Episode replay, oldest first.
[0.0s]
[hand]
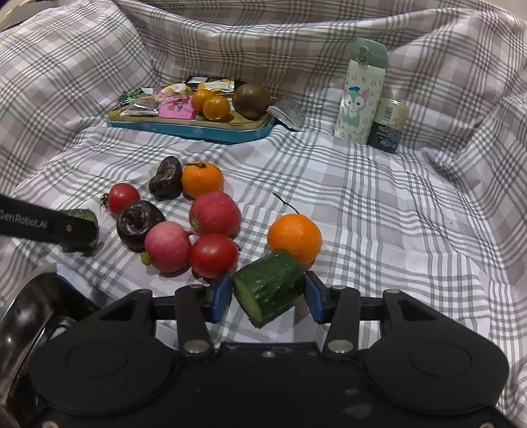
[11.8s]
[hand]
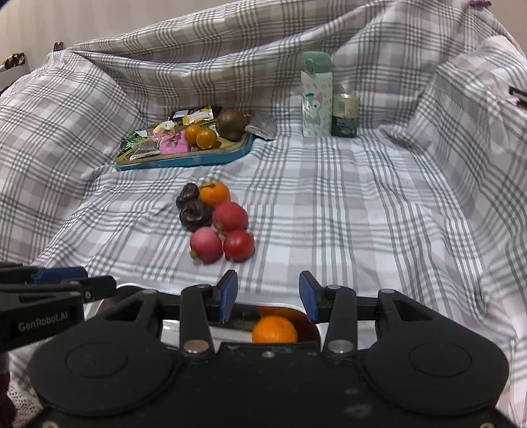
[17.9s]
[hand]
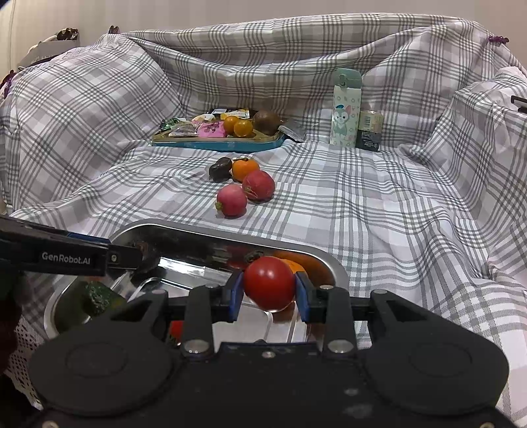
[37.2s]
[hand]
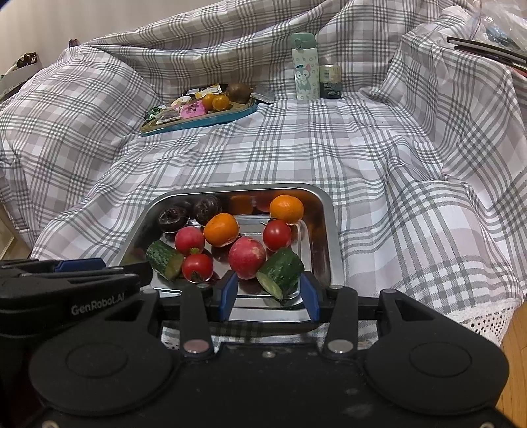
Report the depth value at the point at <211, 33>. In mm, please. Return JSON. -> {"value_mm": 543}
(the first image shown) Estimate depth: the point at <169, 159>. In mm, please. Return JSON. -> {"value_mm": 234}
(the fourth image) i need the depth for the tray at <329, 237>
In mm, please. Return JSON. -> {"value_mm": 246}
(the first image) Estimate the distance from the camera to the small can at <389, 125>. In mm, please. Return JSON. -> {"value_mm": 361}
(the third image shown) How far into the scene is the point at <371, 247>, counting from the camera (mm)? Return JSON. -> {"value_mm": 243}
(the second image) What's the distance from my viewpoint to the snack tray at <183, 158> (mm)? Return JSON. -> {"value_mm": 424}
